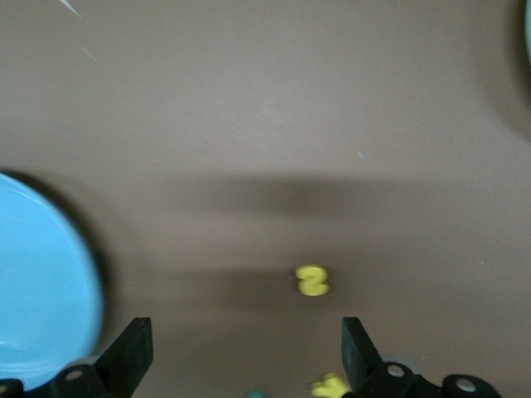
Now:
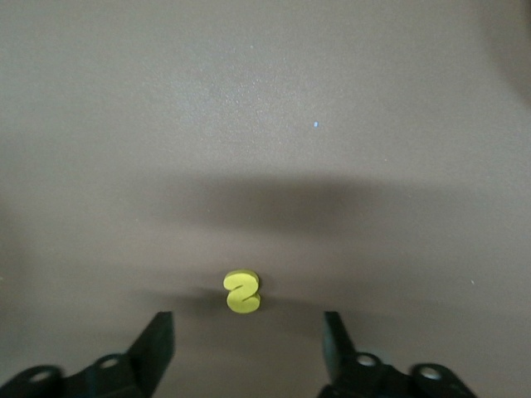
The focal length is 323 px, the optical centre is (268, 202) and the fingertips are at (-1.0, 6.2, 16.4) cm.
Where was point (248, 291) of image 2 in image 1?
[318, 280]
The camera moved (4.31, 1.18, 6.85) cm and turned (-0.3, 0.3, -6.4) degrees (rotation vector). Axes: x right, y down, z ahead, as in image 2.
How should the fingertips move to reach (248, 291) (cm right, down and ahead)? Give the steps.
Same point in image 1: (318, 280)
Lens distortion: small
Without the rotation = (318, 280) rotated by (0.3, -0.3, 6.4) degrees = (307, 283)
Parallax in x = 307 − 248 = 59 px
Pixels from centre = 307 − 268 = 39 px
Depth = (focal length × move right − pixels from centre × move ahead) ÷ parallax = (323 × 4.31 − 39 × 6.85) ÷ 59 = (1392.13 − 267.15) ÷ 59 = 1124.98 ÷ 59 = 19.1 cm
Right of the camera = (x − centre x) × depth ÷ focal length = (248 − 268) × 19.1 ÷ 323 = -1.2 cm
Down from the camera = (y − centre y) × depth ÷ focal length = (291 − 202) × 19.1 ÷ 323 = 5.3 cm
From the fingertips = (right, down, depth) − fingertips = (-1.2, 5.3, 19.1) − (-1.0, 6.2, 16.4) = (-0.2, -0.9, 2.7) cm
Is that point where the fingertips would close? no
